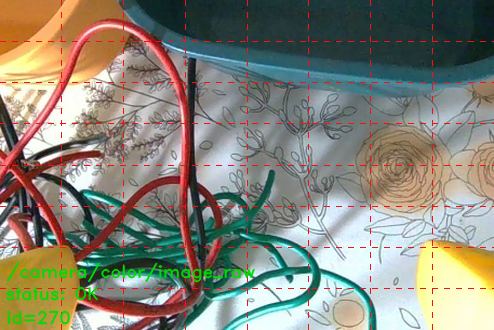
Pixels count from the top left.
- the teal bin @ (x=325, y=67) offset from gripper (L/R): right by 2.6 centimeters
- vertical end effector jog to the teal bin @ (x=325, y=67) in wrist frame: up by 2.6 centimeters
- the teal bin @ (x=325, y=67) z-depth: 13.3 centimeters
